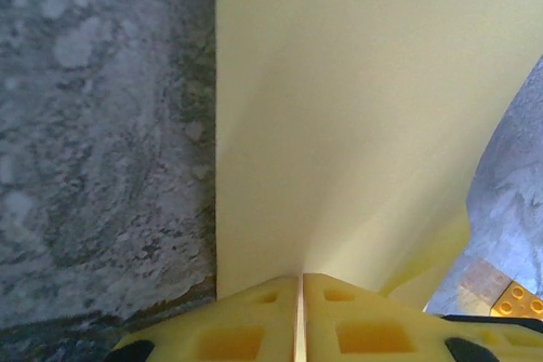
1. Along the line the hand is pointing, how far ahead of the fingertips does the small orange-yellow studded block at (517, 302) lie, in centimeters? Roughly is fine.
18 centimeters
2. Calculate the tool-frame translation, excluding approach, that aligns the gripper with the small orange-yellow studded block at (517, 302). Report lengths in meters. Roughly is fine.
0.18 meters to the right, then 0.19 meters down
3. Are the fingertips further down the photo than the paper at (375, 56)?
yes
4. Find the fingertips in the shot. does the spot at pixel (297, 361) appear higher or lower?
lower
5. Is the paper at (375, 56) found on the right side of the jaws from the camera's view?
yes
